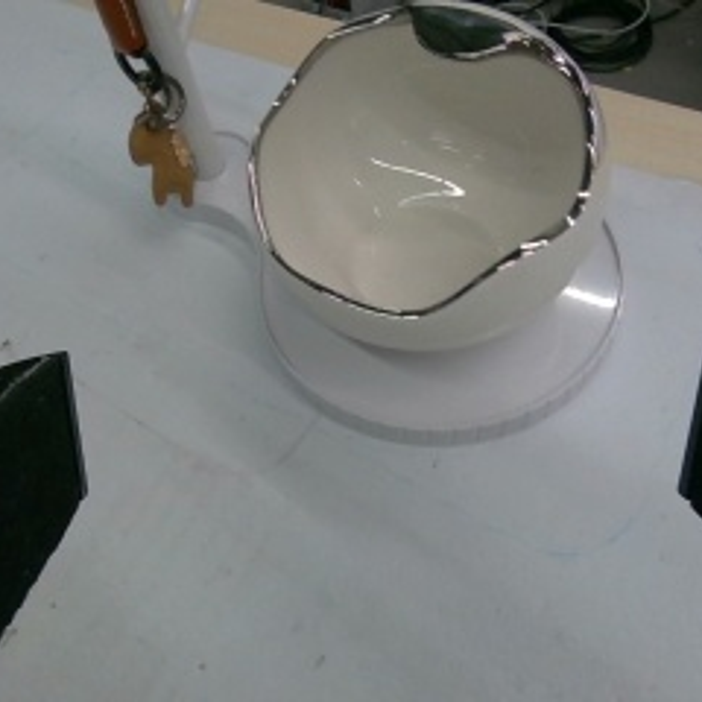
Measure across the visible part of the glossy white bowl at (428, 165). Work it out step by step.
Real size ~ 12.5 cm
Edge pixels: (261, 233), (602, 119)
Size in pixels = sqrt((602 - 261)**2 + (233 - 119)**2) = 360 px
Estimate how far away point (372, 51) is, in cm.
25.6
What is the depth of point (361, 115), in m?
0.28
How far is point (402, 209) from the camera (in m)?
0.31
